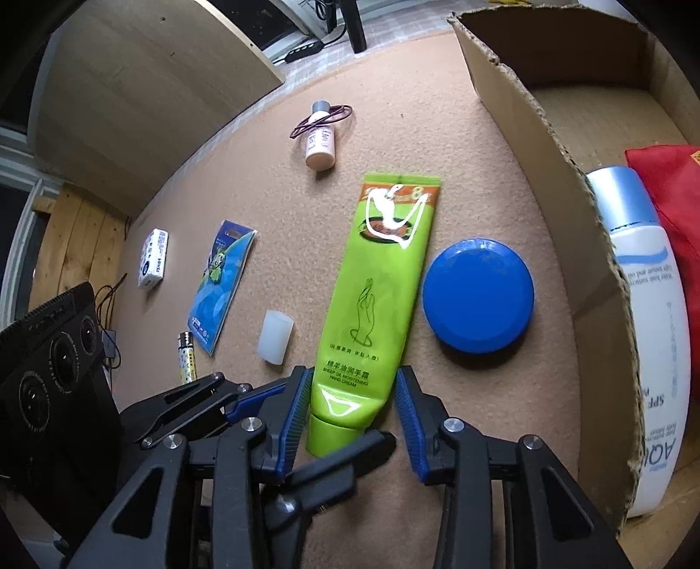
closest between the blue card pack and the surface at (x=204, y=175) = the blue card pack
the small white pack z distance from camera = 12 inches
pixel of the small bottle = (x=322, y=142)
green tube pixel = (x=371, y=296)
